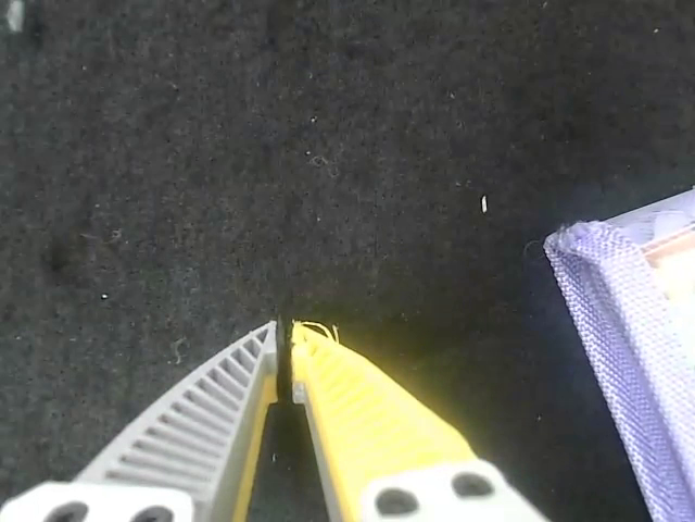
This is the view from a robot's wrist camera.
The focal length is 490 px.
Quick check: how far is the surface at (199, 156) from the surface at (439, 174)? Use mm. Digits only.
76

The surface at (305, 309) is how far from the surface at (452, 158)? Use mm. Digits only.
67

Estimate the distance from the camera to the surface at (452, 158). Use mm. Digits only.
157

